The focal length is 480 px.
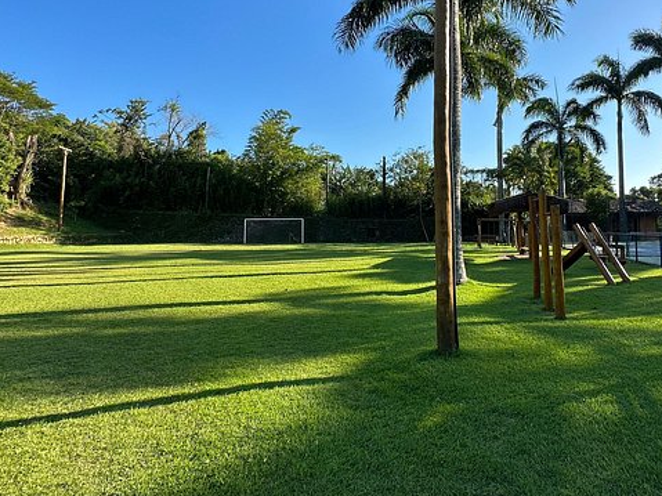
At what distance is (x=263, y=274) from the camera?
11.1 m

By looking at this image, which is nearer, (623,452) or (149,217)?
(623,452)

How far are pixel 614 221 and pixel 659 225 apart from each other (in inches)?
315

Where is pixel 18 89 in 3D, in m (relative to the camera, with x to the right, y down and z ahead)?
(-22.48, -11.89, 37.73)

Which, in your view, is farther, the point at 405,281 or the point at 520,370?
the point at 405,281

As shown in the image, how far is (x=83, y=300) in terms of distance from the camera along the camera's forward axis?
7.68 meters

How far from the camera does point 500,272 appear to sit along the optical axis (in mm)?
11006

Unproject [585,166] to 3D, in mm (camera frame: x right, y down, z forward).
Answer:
(24104, -7693, 42305)

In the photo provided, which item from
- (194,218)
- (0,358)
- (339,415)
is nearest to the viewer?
(339,415)

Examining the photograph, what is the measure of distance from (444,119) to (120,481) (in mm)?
3236

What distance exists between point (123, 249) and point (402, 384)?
21.8 m

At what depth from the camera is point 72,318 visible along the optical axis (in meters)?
6.30

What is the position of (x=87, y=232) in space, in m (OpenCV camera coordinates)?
(-14.79, -1.19, 32.49)

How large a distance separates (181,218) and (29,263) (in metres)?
20.1

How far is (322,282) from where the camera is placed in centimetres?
934

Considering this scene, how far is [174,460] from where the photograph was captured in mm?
2512

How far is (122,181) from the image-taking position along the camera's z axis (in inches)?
1434

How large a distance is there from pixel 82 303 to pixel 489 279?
7.10m

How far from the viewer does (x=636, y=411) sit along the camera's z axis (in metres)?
2.74

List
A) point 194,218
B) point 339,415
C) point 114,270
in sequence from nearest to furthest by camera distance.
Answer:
point 339,415 → point 114,270 → point 194,218

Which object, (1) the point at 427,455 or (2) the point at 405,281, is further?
(2) the point at 405,281

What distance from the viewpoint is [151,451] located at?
2.63m

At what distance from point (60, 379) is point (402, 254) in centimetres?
1393
